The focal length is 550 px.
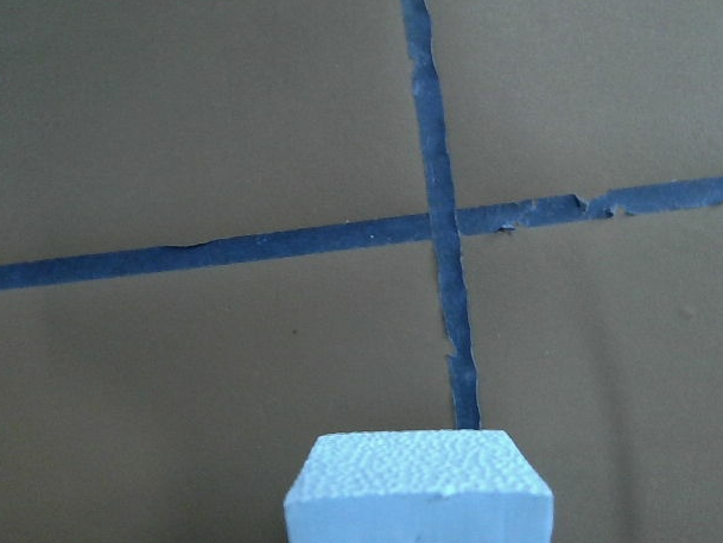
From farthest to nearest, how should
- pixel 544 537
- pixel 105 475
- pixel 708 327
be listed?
1. pixel 105 475
2. pixel 708 327
3. pixel 544 537

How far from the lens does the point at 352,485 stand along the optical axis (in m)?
0.104

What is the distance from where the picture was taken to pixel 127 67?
0.212 metres

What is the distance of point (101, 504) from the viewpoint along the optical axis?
0.210 meters

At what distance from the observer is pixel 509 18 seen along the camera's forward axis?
198 mm

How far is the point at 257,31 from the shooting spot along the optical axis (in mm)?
208

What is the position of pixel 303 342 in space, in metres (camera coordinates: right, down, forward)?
(-0.022, 0.026, 0.203)

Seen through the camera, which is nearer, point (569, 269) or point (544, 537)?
point (544, 537)

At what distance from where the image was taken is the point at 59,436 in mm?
212

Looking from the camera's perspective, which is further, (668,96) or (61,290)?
(61,290)

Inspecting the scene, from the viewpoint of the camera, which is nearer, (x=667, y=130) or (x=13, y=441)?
(x=667, y=130)

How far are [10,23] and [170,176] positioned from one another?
0.301 ft

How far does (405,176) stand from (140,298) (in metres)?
0.110

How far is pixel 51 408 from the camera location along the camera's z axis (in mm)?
213

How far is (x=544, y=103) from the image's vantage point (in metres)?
0.196

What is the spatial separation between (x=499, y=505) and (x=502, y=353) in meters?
0.099

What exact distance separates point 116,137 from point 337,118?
0.086 meters

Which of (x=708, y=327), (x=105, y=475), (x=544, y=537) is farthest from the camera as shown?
(x=105, y=475)

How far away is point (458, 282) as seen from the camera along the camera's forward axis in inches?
7.80

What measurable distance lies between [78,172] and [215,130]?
0.056 m

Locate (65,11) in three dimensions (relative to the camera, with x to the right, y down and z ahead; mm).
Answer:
(-116, -102, 216)

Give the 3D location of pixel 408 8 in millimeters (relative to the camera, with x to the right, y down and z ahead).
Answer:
(18, -97, 202)

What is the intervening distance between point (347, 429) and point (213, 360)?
5.6 cm
